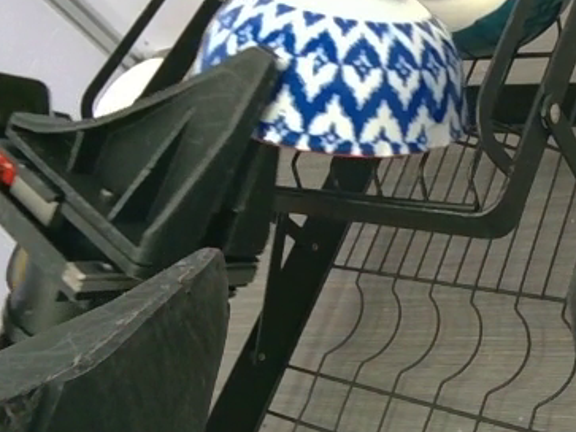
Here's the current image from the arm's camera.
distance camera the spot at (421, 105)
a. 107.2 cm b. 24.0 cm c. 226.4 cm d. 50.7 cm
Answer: b
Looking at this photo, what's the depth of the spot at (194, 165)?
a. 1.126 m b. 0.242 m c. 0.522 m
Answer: b
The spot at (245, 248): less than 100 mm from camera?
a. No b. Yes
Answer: a
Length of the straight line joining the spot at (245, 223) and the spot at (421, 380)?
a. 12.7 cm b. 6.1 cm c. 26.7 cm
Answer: c
